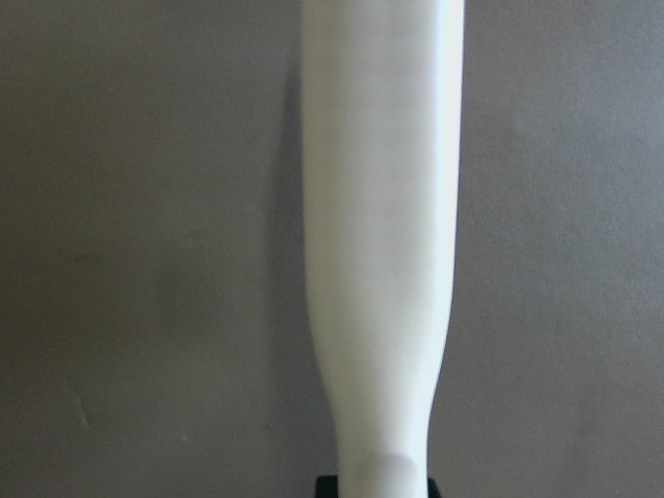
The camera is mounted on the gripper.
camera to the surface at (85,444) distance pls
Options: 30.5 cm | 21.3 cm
21.3 cm
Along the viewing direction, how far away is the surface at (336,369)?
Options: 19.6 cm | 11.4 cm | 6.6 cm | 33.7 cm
11.4 cm
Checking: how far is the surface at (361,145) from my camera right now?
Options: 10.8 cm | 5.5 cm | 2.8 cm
10.8 cm
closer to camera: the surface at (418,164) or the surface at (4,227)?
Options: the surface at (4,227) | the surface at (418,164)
the surface at (418,164)
